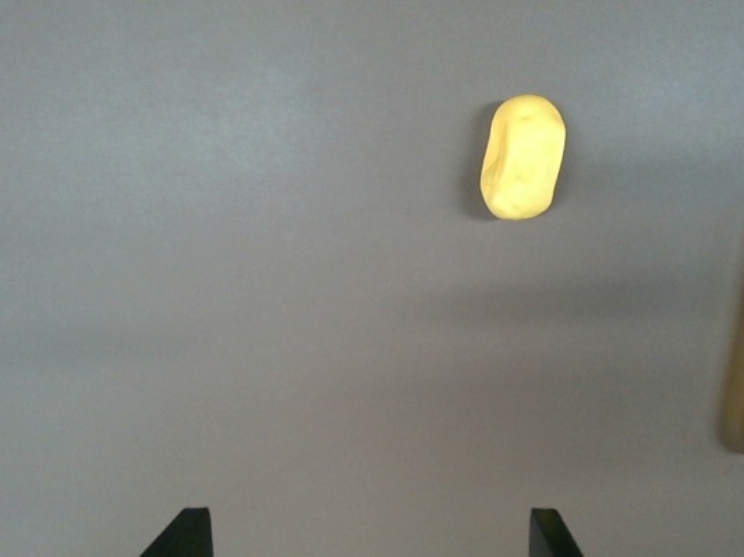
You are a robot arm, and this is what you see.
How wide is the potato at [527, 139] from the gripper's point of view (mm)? 55 millimeters
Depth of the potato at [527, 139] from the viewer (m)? 0.378 meters
